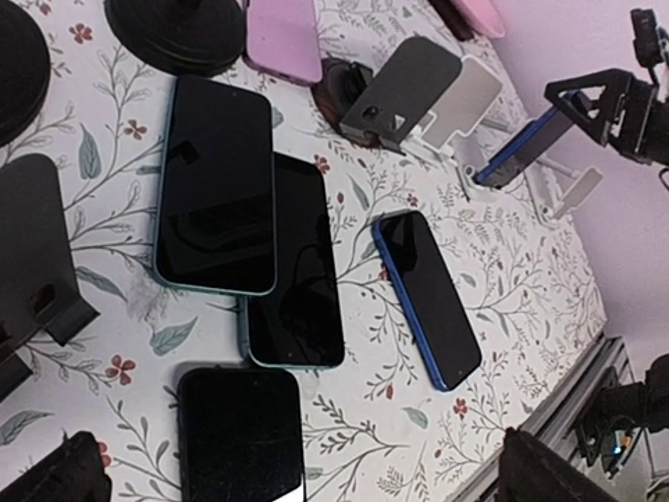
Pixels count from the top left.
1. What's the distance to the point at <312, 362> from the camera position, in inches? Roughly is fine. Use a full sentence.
From the lens, the point at <312, 362> is about 11 inches away.
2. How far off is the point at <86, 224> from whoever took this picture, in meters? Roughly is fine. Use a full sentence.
The point at <86, 224> is at a depth of 0.22 meters.
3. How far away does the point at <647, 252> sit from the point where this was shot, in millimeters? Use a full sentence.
The distance between the lens and the point at <647, 252> is 682 millimeters.
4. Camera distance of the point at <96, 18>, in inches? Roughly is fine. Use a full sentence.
From where the picture was taken, the point at <96, 18> is about 10 inches away.
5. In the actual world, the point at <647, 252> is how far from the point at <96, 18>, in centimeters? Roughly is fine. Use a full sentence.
The vector from the point at <647, 252> to the point at <96, 18> has a length of 82 centimeters.
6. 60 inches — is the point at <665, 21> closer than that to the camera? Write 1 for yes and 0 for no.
1
